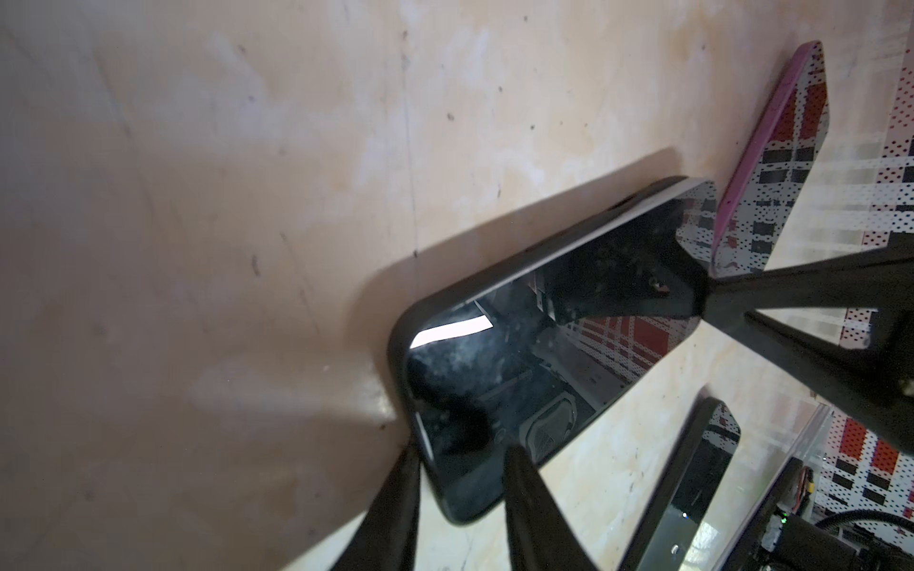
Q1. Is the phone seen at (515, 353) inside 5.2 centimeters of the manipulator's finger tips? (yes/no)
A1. yes

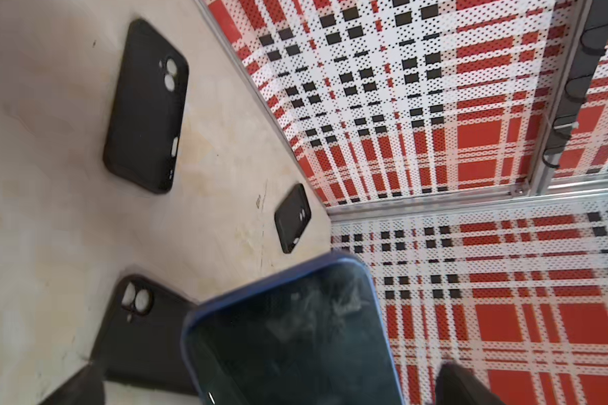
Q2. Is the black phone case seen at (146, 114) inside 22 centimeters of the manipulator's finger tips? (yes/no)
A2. no

